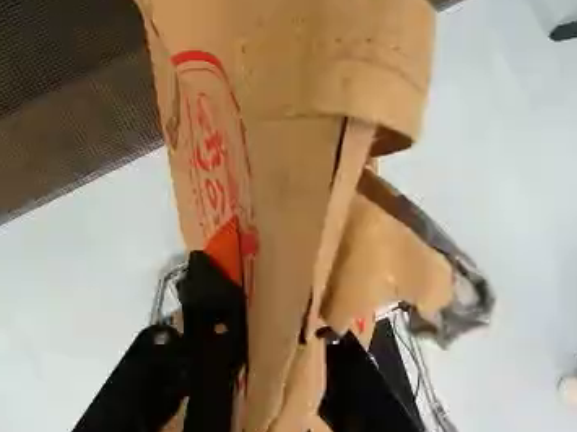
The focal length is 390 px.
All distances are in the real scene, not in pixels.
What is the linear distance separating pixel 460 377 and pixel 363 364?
1.746 m

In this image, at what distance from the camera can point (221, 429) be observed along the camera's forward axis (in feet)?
0.337

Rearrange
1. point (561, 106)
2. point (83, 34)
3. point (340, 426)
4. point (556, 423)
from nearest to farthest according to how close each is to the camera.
point (340, 426) → point (83, 34) → point (561, 106) → point (556, 423)

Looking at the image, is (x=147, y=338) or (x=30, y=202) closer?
(x=147, y=338)

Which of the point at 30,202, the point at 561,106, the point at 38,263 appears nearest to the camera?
the point at 30,202

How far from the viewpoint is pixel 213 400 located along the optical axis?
0.356ft

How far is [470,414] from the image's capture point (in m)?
1.729

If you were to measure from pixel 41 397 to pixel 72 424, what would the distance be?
155 mm

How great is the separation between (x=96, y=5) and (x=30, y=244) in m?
0.967

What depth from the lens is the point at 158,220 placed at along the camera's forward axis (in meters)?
1.177

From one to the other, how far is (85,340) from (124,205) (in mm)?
494

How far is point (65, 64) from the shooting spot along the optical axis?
1.371ft

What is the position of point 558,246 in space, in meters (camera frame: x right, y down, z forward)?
(0.957, 0.100, 1.517)

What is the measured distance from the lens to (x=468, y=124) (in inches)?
50.38

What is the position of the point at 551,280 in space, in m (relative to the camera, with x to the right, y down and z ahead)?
(0.955, 0.227, 1.564)

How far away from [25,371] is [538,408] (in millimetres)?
1980

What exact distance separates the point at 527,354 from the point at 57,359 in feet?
5.679

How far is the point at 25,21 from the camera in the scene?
39.1 centimetres

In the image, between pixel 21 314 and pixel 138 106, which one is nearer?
pixel 138 106

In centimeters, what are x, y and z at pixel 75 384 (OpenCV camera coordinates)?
(-72.8, 57.6, 131.9)

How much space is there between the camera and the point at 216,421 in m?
0.104

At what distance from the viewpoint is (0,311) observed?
116.9 centimetres

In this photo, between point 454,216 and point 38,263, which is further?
point 454,216
